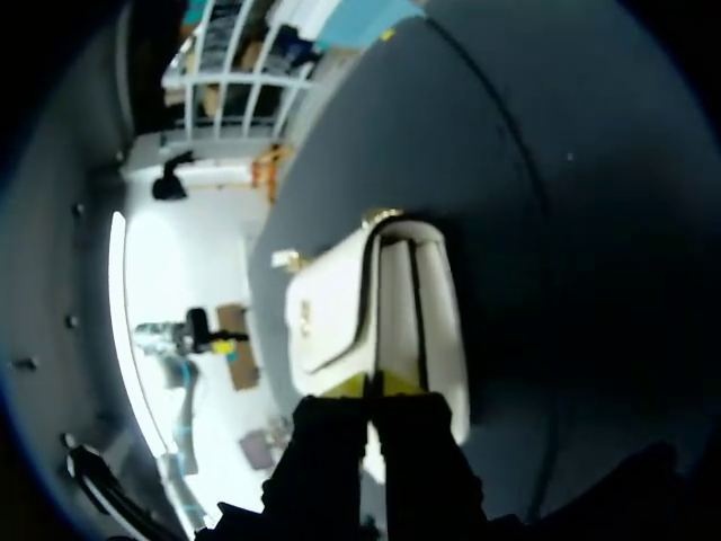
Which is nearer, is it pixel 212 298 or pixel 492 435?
pixel 492 435

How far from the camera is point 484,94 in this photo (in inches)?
3.76

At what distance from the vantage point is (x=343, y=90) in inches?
8.45

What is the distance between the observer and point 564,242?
0.269 feet

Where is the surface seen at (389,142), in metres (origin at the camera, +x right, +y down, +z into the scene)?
(0.014, -0.110, 0.169)

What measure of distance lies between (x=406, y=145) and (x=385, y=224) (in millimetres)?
71

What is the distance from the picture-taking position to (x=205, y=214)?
7.740 feet

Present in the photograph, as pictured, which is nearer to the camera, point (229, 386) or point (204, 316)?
point (204, 316)

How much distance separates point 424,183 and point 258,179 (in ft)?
11.24

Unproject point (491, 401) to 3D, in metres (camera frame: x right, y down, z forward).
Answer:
(0.073, 0.074, 0.120)

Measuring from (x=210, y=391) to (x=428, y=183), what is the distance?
10.374ft

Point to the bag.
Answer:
(339, 315)

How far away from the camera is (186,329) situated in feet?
1.42

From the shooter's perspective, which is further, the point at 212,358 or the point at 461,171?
the point at 212,358

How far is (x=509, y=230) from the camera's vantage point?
4.15 inches

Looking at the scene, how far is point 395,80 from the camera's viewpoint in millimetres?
149

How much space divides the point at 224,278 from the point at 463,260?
2.91 metres

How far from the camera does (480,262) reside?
0.12 metres
